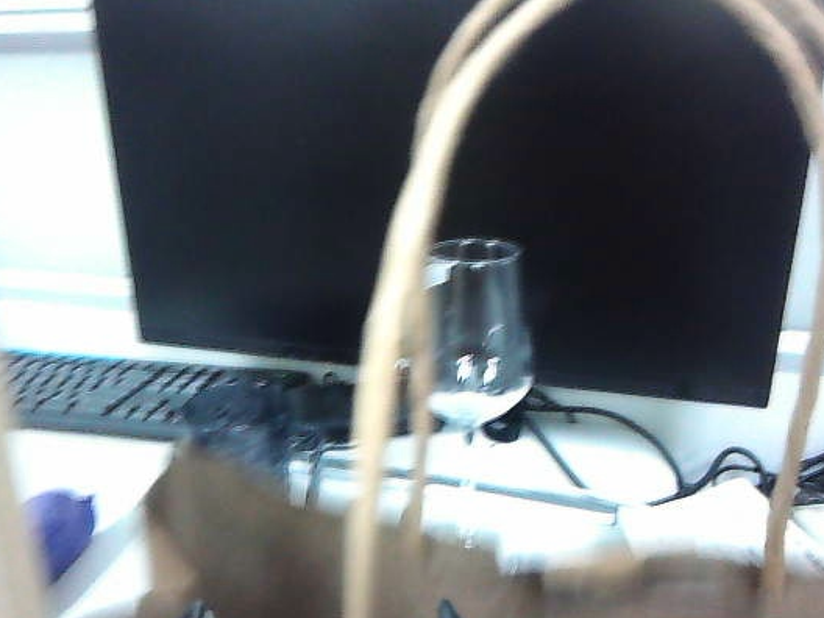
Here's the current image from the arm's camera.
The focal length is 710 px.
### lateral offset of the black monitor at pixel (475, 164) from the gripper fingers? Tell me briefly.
Maybe 6.0 centimeters to the right.

